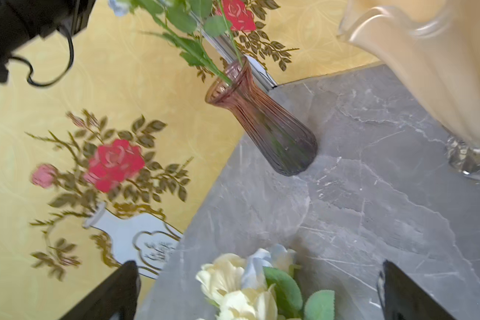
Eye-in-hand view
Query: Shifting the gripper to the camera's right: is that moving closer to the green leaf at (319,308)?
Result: yes
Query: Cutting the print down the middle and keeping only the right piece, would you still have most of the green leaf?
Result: yes
